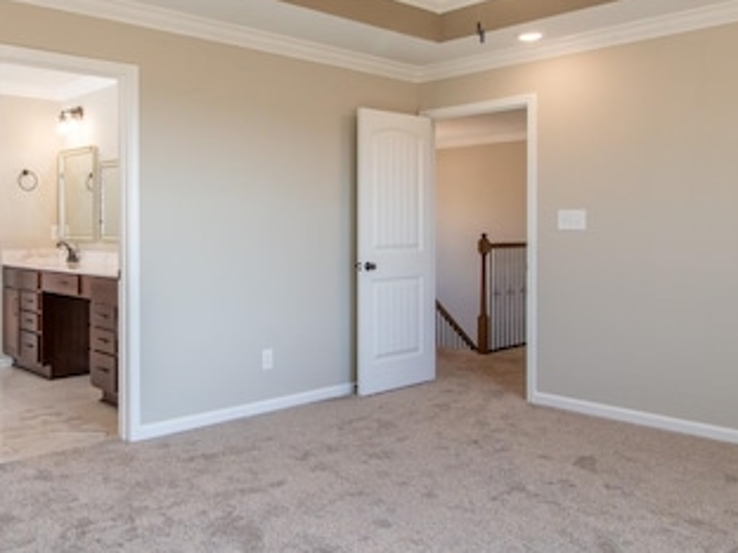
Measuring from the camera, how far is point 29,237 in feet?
18.8

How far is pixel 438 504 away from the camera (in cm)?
313

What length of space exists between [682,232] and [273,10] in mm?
2708

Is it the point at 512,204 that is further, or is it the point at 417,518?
the point at 512,204

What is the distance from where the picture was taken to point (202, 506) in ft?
9.47

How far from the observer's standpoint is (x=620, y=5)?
13.4ft

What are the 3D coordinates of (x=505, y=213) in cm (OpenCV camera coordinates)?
(169, -86, 961)

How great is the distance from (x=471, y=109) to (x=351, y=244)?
1.36 m

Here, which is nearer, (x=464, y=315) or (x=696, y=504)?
(x=696, y=504)

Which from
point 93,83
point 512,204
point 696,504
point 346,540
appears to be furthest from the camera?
point 512,204

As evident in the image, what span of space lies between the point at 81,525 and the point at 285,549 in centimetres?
82

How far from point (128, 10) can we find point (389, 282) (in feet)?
8.58

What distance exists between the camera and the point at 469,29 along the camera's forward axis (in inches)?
178

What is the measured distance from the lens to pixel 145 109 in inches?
143

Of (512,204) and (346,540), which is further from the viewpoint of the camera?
(512,204)

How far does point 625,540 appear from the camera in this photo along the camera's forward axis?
293cm

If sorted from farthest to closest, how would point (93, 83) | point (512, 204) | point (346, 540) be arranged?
point (512, 204), point (93, 83), point (346, 540)

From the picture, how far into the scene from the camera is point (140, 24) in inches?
140

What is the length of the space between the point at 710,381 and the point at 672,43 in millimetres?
1960

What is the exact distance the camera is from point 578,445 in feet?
13.5

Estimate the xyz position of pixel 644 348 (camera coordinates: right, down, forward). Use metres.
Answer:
(1.59, 0.42, 4.64)

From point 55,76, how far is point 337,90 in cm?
246

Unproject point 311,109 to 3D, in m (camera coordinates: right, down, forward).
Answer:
(-0.42, -1.14, 4.63)
